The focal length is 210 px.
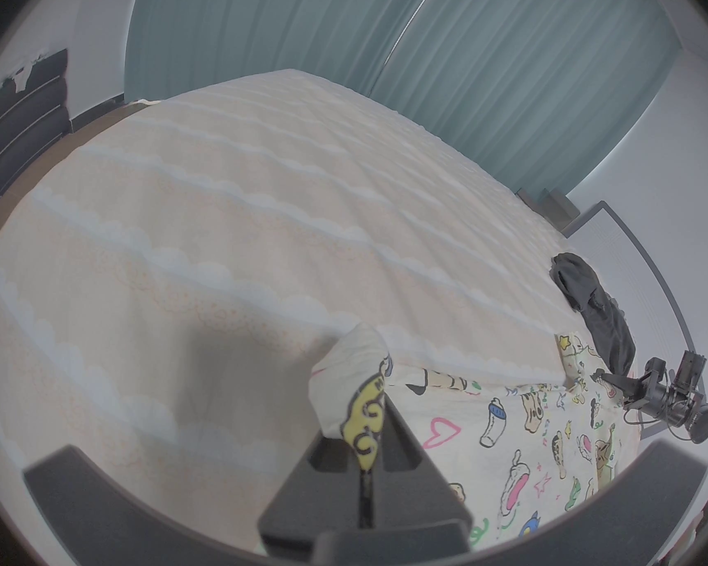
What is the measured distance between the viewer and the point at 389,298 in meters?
0.152

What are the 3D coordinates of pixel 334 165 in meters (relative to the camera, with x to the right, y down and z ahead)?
(-0.024, -0.138, 0.231)

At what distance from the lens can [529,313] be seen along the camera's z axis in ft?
0.813

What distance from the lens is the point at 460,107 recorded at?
2.891ft

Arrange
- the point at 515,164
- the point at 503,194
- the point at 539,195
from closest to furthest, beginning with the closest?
the point at 503,194
the point at 515,164
the point at 539,195

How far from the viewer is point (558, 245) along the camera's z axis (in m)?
0.744

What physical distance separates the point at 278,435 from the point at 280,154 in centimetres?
24.3

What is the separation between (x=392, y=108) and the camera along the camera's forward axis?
0.944m

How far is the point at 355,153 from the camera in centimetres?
27.7

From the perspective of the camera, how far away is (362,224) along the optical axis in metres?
0.188

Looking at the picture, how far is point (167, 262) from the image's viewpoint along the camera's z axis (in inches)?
3.94

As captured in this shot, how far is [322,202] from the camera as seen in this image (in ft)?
0.599

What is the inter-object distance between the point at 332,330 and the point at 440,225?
0.693 ft

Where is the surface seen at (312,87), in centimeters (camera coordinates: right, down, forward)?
(-12.5, -55.8, 46.9)

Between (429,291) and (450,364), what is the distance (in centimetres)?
6.3

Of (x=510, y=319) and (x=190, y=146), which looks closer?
(x=190, y=146)

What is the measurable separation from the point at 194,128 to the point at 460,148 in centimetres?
139.5

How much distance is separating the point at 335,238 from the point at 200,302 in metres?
0.103

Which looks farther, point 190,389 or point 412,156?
point 412,156

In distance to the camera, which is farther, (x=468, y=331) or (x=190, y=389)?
(x=468, y=331)

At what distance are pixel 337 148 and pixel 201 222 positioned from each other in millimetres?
215

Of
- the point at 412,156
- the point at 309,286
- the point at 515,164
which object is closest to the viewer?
the point at 309,286

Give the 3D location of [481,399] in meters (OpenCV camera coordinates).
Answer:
(0.079, 0.074, 0.111)
